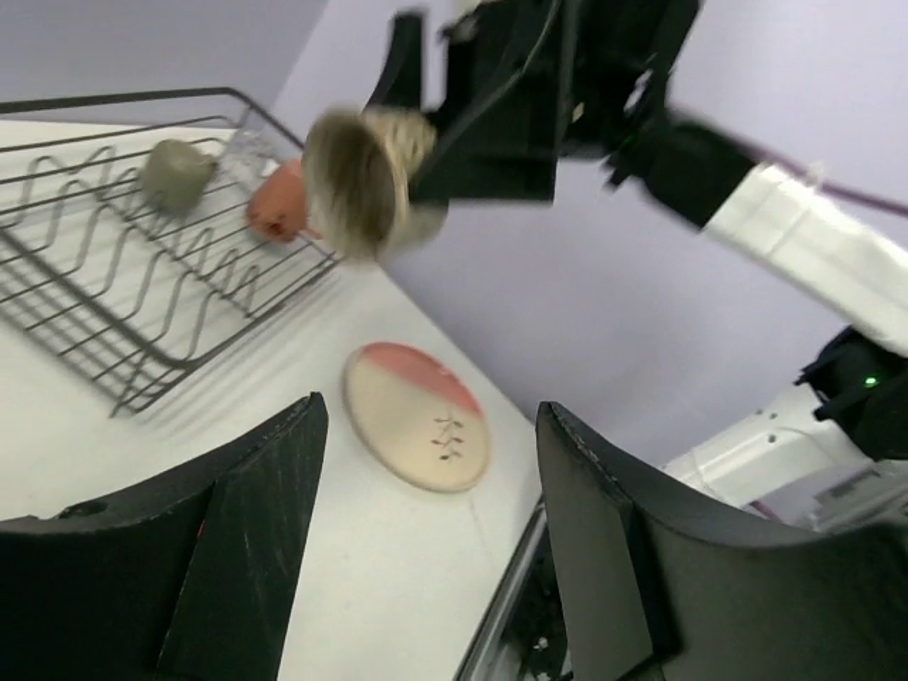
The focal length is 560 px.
| the small speckled cup near column 361, row 155 lateral side | left |
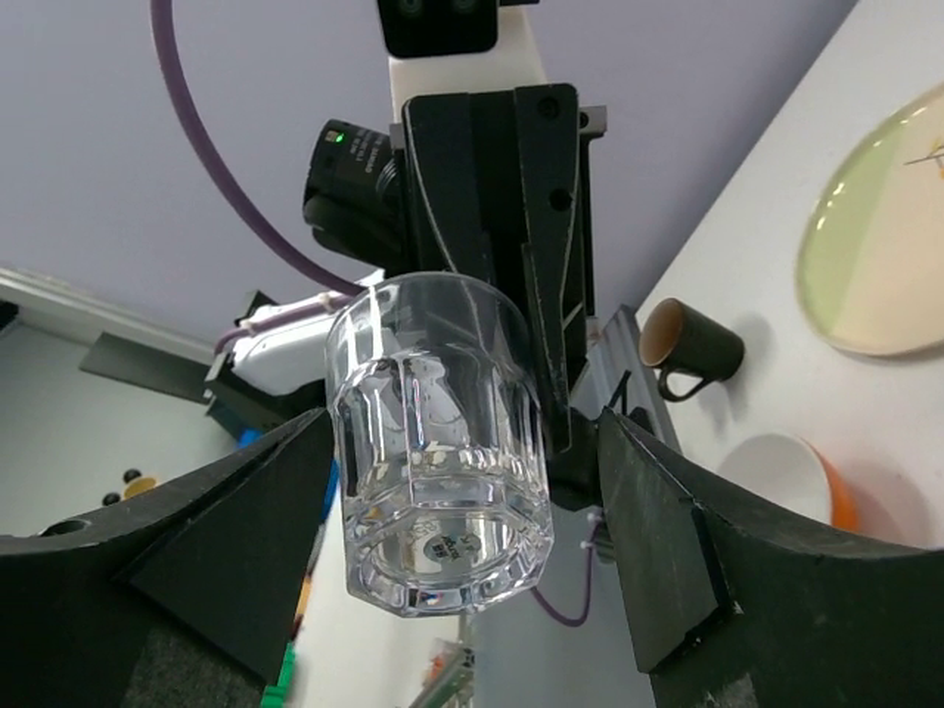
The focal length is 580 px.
| the cup near column 680, row 339 lateral side | right |
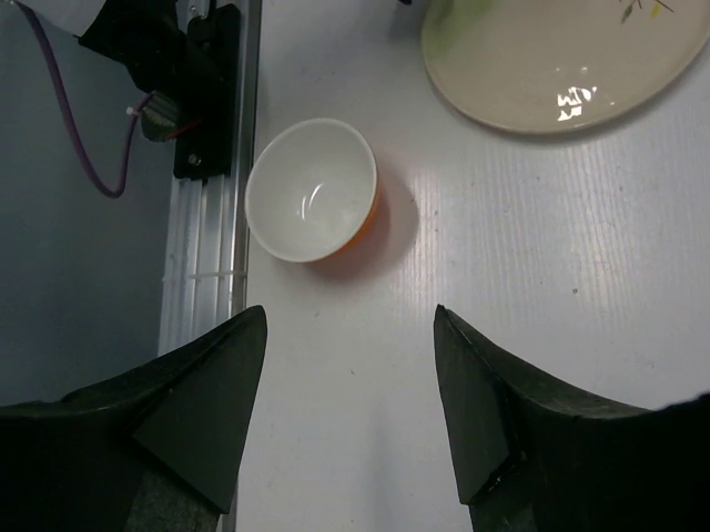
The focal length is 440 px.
| the white bowl near column 312, row 187 lateral side | left |
